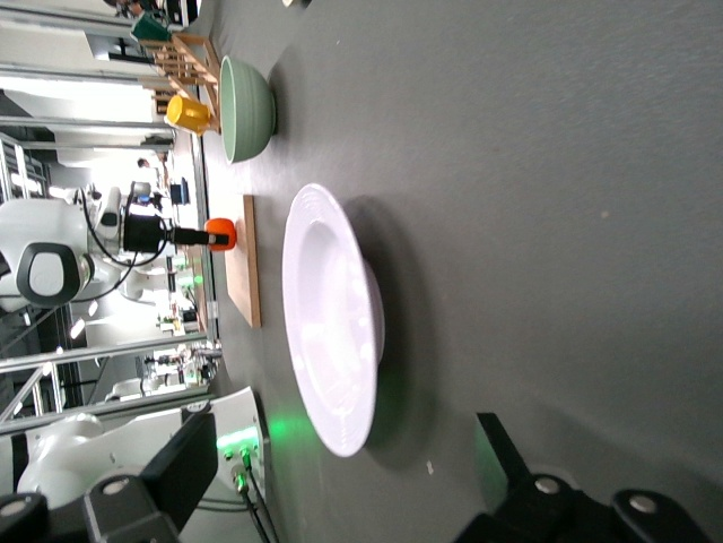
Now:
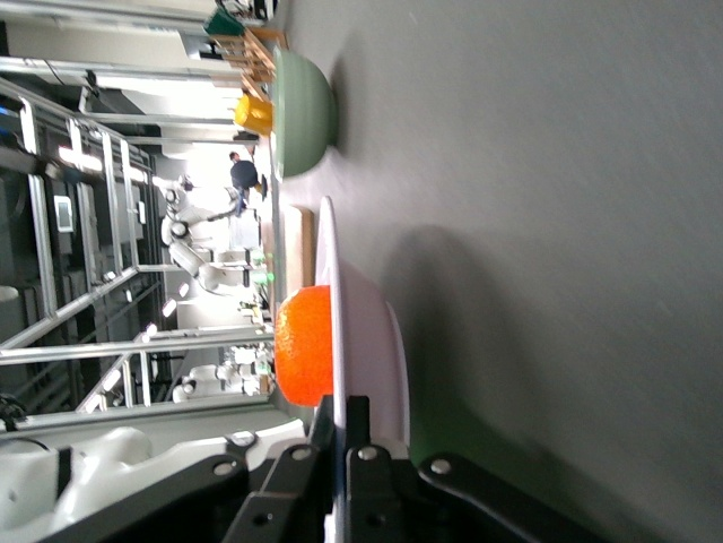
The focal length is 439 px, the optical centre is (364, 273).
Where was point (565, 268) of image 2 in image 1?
[425, 171]
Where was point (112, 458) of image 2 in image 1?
[70, 435]
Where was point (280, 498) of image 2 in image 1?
on the gripper
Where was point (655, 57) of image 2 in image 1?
[447, 74]
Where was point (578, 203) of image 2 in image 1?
[427, 139]
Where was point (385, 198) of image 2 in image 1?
[325, 164]
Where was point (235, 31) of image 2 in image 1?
[162, 36]
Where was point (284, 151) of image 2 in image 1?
[235, 139]
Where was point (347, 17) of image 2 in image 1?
[284, 36]
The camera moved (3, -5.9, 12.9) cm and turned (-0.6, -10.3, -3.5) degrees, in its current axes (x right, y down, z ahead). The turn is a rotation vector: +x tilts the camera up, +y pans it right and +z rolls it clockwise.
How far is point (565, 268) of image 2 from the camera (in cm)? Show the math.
Match in image 1: (425, 171)
Lens distortion: small
Without the rotation = (425, 171) rotated by (0.6, 10.3, 3.5) degrees = (515, 168)
Disparity in y = 168 - 268 = -100 px
Pixels from centre = 168 - 273 = -105 px
Depth = (focal length * move down - pixels from centre * move ahead) / disparity = (439 * (-5.9) - (-105) * 12.9) / (-100) = (-2590.1 - (-1354.5)) / (-100) = -1235.6 / (-100) = 12.4 cm
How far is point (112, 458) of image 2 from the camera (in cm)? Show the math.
Match in image 1: (70, 435)
Lens distortion: small
Without the rotation = (70, 435) rotated by (0.6, 10.3, 3.5) degrees = (166, 400)
Disparity in y = 400 - 458 = -58 px
Pixels from centre = 400 - 273 = 127 px
Depth = (focal length * move down - pixels from centre * move ahead) / disparity = (439 * (-5.9) - 127 * 12.9) / (-58) = (-2590.1 - 1638.3) / (-58) = -4228.4 / (-58) = 72.9 cm
